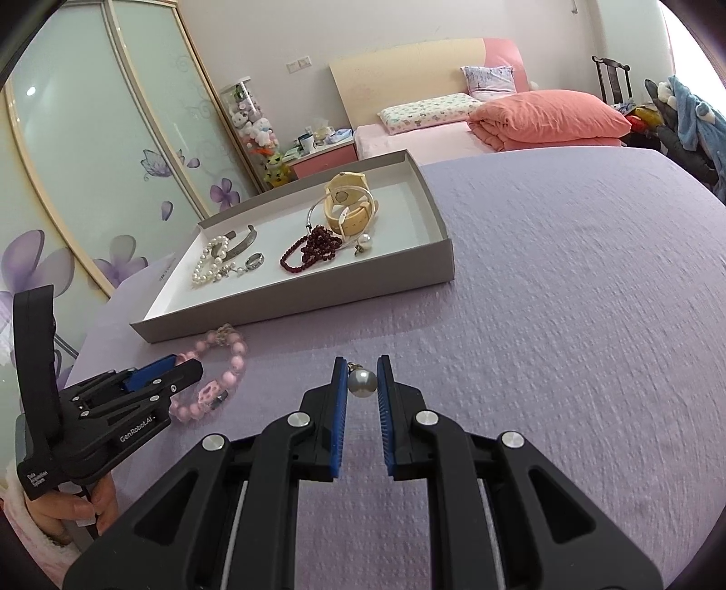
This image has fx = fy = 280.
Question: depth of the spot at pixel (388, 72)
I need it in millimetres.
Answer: 1523

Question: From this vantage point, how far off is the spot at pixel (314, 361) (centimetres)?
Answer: 17.6

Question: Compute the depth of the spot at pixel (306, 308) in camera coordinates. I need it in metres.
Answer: 0.202

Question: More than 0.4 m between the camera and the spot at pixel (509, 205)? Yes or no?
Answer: no

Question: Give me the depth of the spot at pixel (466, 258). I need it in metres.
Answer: 0.198

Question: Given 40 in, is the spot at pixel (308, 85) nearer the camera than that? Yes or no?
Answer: no

